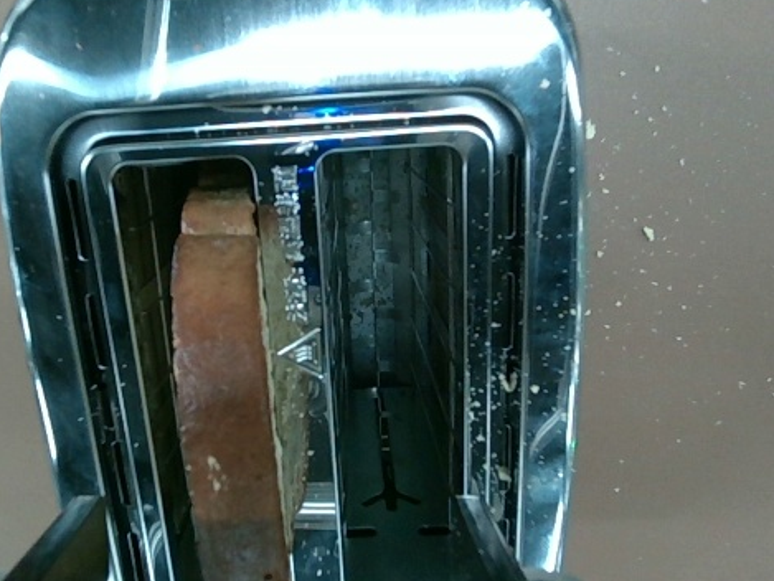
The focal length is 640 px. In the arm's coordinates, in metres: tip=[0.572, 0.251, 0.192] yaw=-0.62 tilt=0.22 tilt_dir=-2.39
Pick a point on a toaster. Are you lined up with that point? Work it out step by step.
Toaster: at (372, 60)
Going straight down, the gripper lands at: (280, 514)
Gap right in the image: about 0.024 m
Gap up in the image: about 0.111 m
Image right, in the arm's axes = (cos(yaw), sin(yaw)) = (cos(-0.62), sin(-0.62)) = (0.814, -0.581)
Image up, in the arm's axes = (-sin(yaw), cos(yaw)) = (0.581, 0.814)
Move = gap right * image right + gap up * image up = 0.024 * (0.814, -0.581) + 0.111 * (0.581, 0.814) = (0.084, 0.076) m
Goal = tip + move = (0.572, 0.251) + (0.084, 0.076) = (0.656, 0.327) m
Distance to move = sqrt(0.084^2 + 0.076^2) = 0.113 m
Lined up (within 0.02 m)? 0.113 >= 0.02, so no
